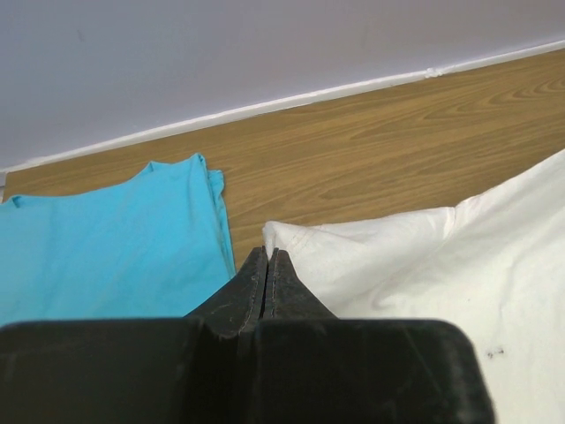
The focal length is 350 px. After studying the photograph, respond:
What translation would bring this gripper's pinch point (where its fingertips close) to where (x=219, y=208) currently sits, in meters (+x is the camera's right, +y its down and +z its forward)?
(-0.063, -0.025, 0.214)

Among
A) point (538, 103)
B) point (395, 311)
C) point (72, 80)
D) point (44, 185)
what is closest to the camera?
point (395, 311)

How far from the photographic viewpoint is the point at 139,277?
321 millimetres

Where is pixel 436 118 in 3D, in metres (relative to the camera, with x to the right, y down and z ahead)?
(0.188, -0.121, 0.425)

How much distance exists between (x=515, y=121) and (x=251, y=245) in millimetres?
354

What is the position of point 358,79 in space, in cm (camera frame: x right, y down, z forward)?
(10.0, -18.4, 46.4)

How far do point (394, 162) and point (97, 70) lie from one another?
338 millimetres

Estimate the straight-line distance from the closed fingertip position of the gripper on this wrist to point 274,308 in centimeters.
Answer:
6.7

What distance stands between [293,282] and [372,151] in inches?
13.07

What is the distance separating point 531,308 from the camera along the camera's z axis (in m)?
0.30

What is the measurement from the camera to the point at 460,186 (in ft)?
1.23

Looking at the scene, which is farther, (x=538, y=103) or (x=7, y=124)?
(x=538, y=103)

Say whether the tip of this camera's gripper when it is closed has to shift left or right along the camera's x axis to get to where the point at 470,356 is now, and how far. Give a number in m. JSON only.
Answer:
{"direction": "right", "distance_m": 0.023}

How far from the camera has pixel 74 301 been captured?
311mm

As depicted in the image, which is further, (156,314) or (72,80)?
(72,80)

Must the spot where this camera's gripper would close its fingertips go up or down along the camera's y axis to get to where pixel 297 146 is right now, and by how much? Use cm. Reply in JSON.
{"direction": "up", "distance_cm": 10.0}

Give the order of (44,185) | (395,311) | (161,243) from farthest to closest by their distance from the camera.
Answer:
1. (44,185)
2. (161,243)
3. (395,311)

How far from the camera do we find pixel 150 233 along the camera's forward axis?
0.34 m

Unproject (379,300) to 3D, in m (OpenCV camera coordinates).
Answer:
(0.077, 0.068, 0.280)

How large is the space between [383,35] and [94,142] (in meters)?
0.38

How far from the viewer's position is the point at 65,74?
35.8 cm

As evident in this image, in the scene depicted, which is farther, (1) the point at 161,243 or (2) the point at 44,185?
(2) the point at 44,185

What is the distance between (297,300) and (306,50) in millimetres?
387

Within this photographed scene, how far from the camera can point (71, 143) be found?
42.7cm

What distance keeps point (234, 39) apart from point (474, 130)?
300 millimetres

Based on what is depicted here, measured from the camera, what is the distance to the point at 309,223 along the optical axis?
36.1 centimetres

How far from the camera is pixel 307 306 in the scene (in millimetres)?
84
